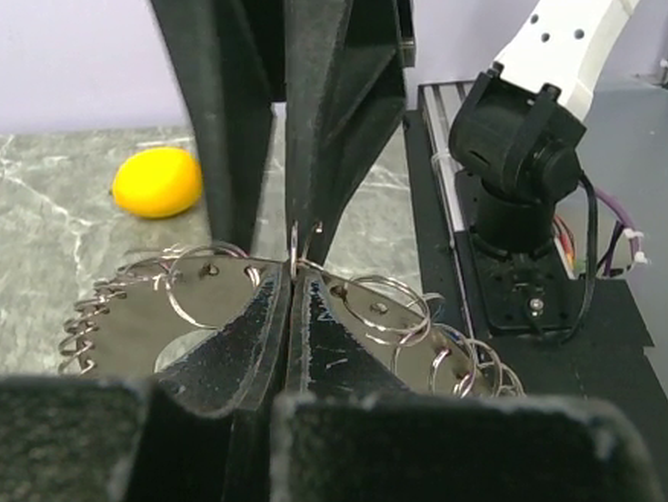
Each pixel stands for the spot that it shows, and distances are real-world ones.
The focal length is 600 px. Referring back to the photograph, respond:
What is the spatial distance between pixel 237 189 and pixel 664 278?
0.427m

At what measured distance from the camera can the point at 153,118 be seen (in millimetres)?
767

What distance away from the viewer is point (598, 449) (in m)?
0.032

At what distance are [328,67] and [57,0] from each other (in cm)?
65.5

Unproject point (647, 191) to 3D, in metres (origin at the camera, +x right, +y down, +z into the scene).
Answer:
(0.292, -0.056, 0.557)

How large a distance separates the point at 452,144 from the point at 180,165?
0.856 feet

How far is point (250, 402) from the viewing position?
0.237 ft

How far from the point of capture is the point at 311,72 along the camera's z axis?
14.5 centimetres

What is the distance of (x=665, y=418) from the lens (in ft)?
1.280

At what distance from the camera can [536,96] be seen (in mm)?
403

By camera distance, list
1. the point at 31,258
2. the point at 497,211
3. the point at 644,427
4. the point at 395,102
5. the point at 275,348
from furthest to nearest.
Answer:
the point at 31,258 > the point at 497,211 > the point at 644,427 > the point at 395,102 > the point at 275,348

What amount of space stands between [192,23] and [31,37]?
26.14 inches

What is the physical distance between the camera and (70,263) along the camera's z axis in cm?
54.5

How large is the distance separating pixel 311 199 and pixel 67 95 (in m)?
0.709

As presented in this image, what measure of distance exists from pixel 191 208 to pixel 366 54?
1.476 feet

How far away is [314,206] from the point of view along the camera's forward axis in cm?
15.2

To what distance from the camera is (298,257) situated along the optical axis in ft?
0.498

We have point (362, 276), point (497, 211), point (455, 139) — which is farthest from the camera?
point (362, 276)

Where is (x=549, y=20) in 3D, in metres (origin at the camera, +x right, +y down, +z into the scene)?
(0.148, -0.158, 0.400)

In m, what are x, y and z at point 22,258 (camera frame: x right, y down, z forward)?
(-0.295, 0.007, 0.556)

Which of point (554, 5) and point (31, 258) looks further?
point (31, 258)

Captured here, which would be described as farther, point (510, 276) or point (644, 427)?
point (510, 276)

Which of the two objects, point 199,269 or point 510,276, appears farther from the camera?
point 510,276
